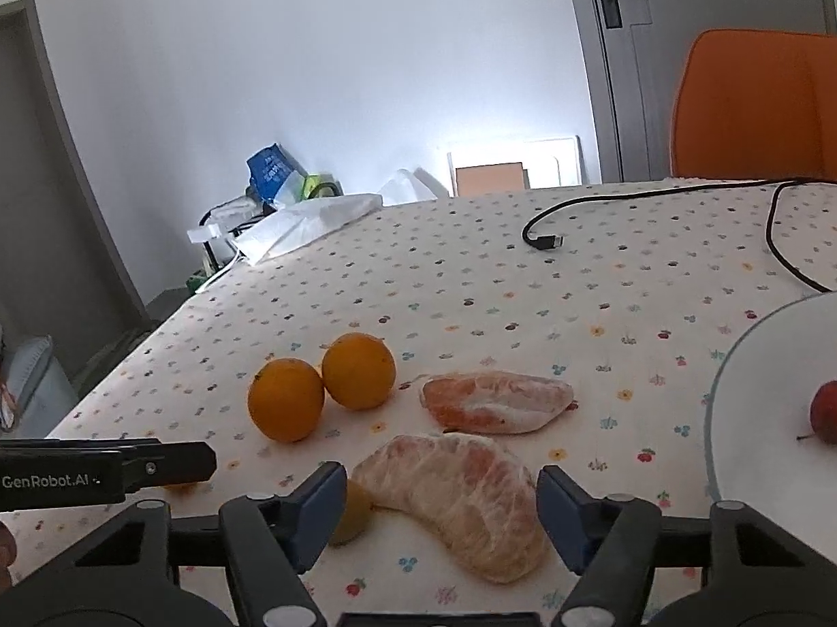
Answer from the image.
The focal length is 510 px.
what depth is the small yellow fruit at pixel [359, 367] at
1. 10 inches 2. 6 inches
1.
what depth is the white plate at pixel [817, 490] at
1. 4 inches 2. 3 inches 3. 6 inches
3.
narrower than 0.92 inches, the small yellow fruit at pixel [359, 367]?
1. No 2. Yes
1.
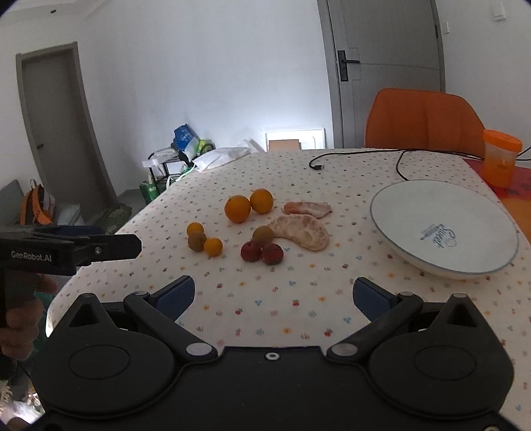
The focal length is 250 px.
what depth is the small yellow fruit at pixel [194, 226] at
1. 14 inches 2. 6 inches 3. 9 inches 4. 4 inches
1.
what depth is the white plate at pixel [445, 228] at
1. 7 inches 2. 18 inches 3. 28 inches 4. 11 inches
4.
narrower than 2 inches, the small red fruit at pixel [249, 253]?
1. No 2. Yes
2.
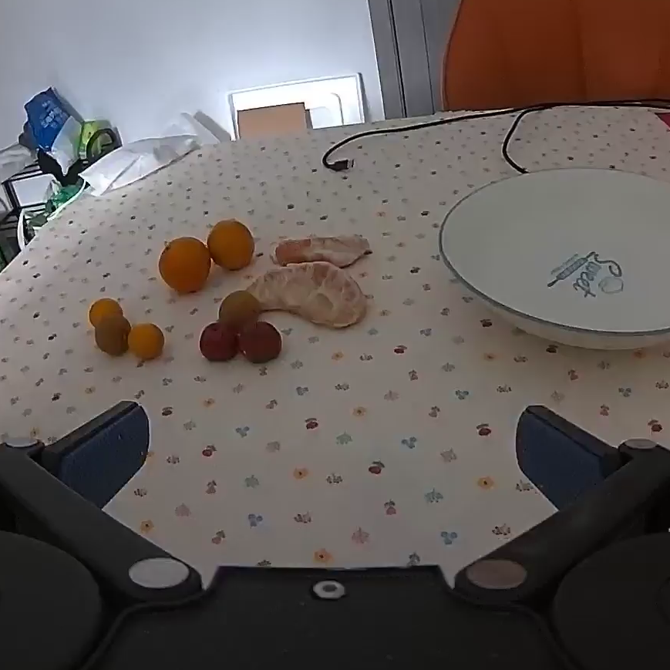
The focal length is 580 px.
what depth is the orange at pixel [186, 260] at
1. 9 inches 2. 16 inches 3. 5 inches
2.
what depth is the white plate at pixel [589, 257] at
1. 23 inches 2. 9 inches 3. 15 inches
3.
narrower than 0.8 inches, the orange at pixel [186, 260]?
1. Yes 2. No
2.
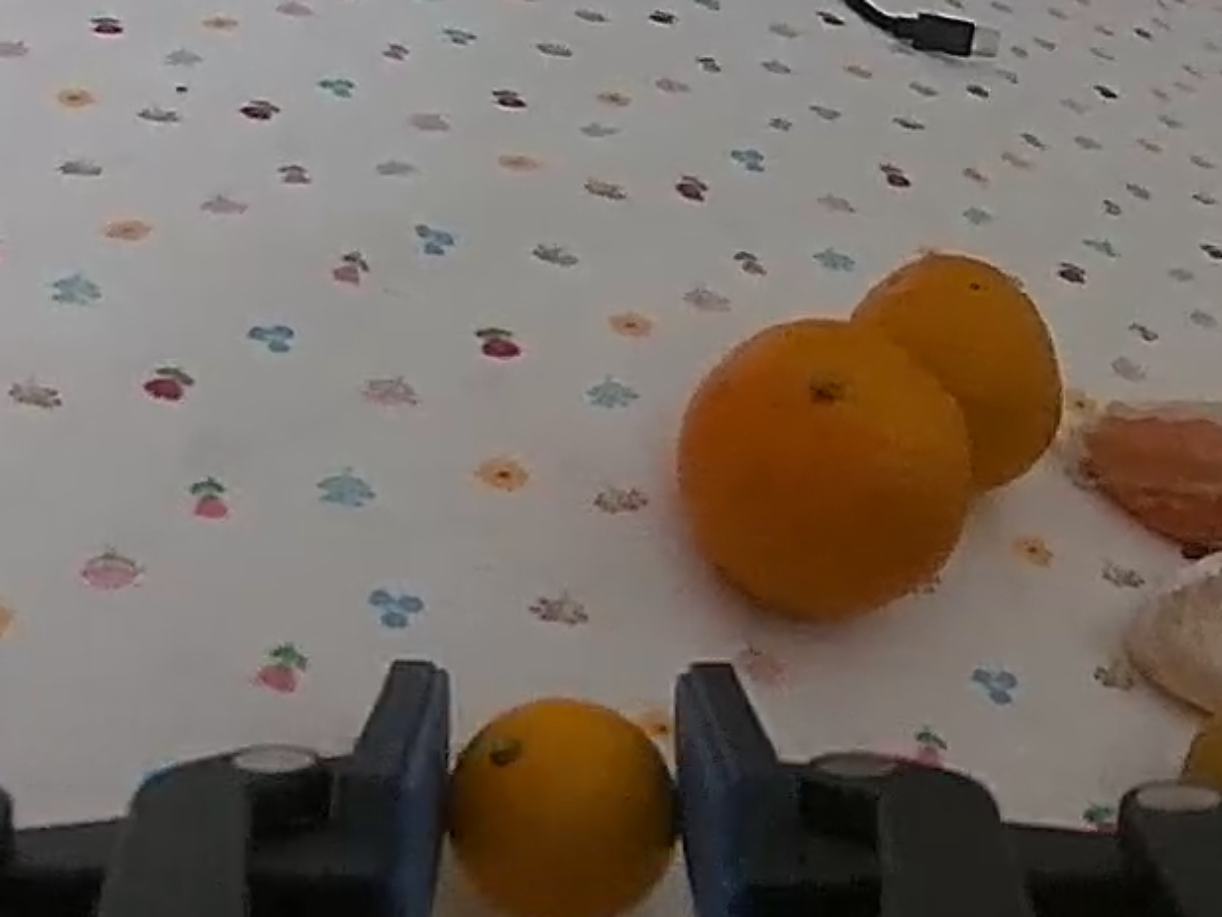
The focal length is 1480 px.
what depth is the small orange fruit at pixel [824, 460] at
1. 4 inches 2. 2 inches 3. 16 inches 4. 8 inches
4.
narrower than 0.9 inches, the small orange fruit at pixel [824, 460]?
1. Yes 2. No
2.
